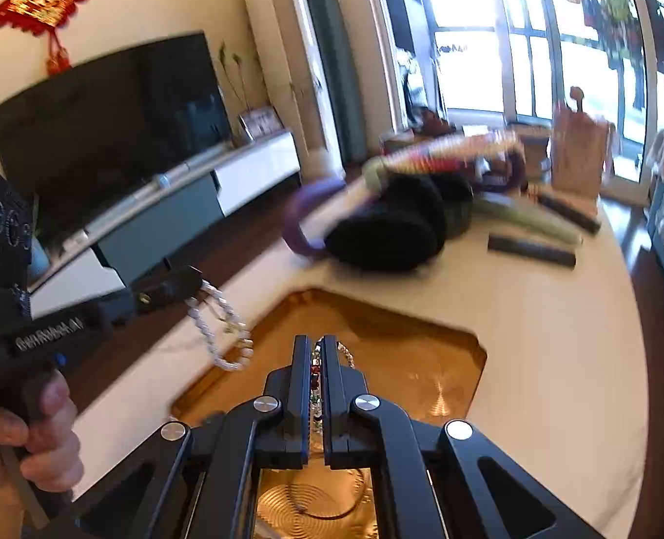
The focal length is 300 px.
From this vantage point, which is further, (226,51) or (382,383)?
(226,51)

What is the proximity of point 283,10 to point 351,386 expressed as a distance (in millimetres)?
1891

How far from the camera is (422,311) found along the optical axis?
0.344 metres

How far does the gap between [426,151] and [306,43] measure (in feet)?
4.737

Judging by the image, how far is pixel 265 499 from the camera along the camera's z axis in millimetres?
194

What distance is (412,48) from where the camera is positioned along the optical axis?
6.829 ft

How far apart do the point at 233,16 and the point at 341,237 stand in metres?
1.830

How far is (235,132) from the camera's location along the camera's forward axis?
1413mm

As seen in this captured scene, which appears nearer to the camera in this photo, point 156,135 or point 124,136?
point 124,136

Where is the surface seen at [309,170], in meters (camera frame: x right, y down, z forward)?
(-0.133, -0.612, 1.790)

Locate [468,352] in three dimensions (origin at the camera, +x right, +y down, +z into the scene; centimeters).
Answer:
(14.2, 8.5, 28.1)

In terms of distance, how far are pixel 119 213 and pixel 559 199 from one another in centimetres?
141.2

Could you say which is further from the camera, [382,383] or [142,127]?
[142,127]

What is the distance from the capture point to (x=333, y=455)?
0.065m

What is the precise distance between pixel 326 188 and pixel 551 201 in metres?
0.444

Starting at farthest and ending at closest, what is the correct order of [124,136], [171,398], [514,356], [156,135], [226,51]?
[226,51]
[156,135]
[124,136]
[171,398]
[514,356]

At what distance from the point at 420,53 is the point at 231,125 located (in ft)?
6.853

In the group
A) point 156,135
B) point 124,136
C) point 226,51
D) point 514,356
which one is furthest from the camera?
point 226,51

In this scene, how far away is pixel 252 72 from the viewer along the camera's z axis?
1413 mm

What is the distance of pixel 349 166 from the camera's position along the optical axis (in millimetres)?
2073

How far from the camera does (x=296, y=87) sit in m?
1.498

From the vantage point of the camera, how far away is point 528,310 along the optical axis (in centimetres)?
30.7

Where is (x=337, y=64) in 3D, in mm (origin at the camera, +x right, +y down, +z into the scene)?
(54, -1358, 1659)
